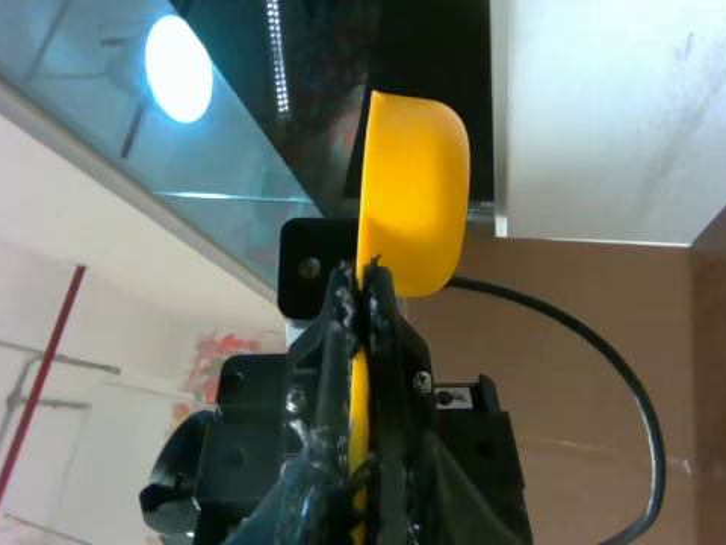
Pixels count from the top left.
measured distance the point at (403, 412) to the scoop @ (413, 191)	7 centimetres
deeper object, the point at (587, 37) vs the scoop @ (413, 191)	the point at (587, 37)
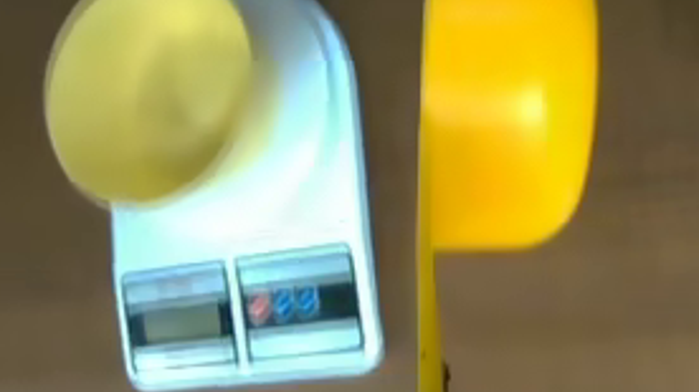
measured distance the point at (409, 67) to the point at (282, 370)	18 centimetres
deeper object, the point at (560, 345) vs the point at (135, 213)	the point at (135, 213)
